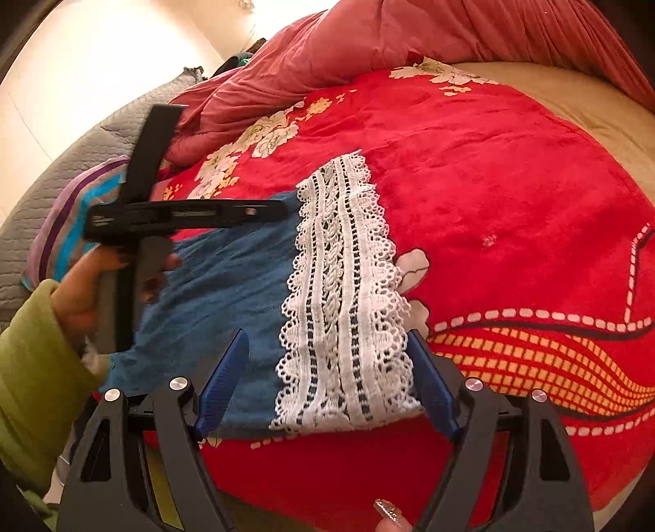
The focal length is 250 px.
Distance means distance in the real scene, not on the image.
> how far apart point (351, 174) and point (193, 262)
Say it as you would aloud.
nineteen centimetres
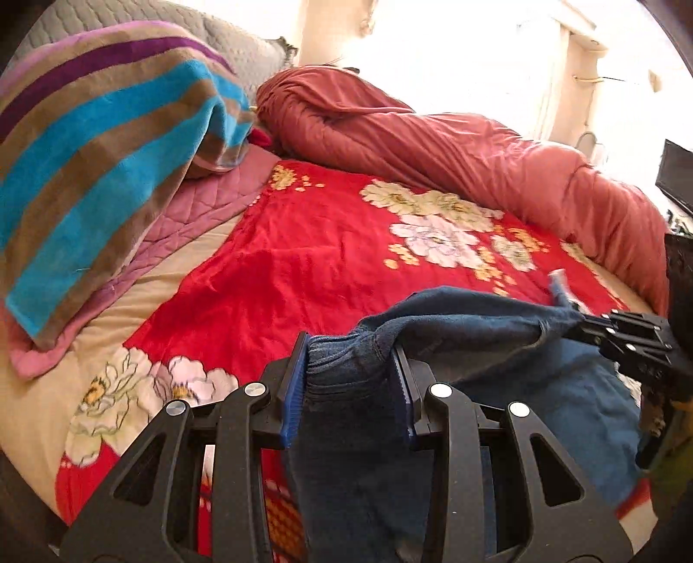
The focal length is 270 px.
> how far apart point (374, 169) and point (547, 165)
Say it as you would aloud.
fifty-three centimetres
